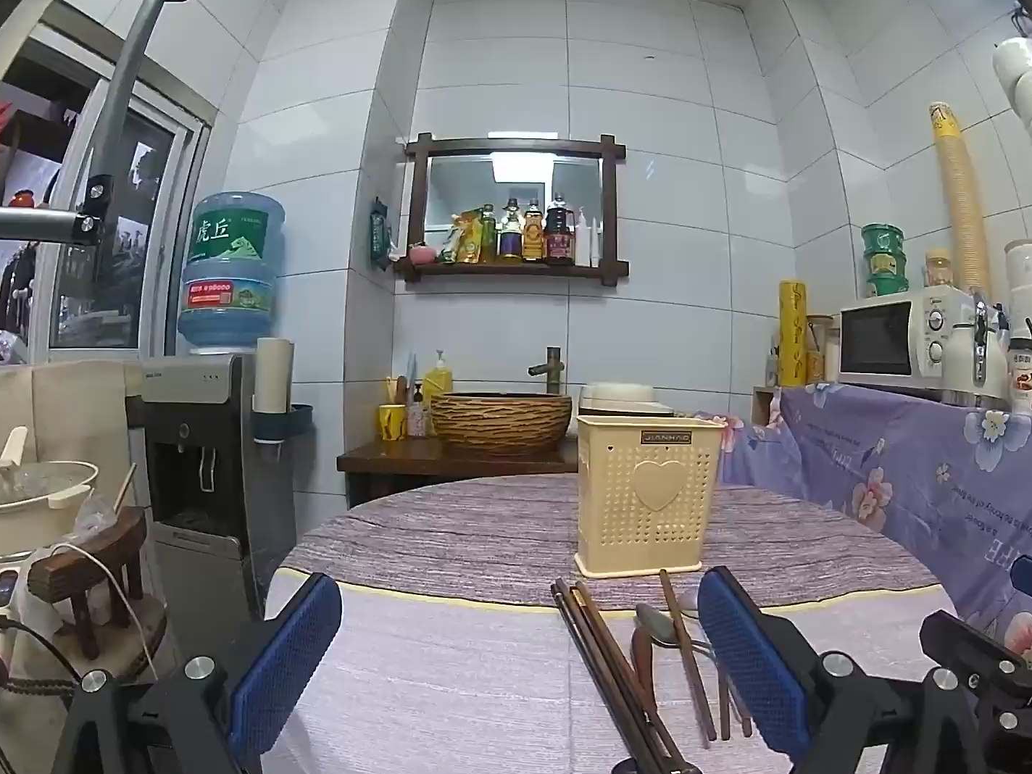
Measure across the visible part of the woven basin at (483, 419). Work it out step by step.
Physical size ≈ 13.9 cm
Opposite edges: (501, 393), (501, 451)
Size in pixels = 451 − 393 = 58 px
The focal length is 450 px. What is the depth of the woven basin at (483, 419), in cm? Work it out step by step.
Distance = focal length × physical size ÷ size in pixels = 450 × 13.9 ÷ 58 = 107.8 cm
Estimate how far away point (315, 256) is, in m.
1.024
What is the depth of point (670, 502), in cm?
41.7
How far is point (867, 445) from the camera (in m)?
0.809
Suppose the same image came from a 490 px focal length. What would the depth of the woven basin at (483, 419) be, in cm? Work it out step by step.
Distance = focal length × physical size ÷ size in pixels = 490 × 13.9 ÷ 58 = 117.4 cm
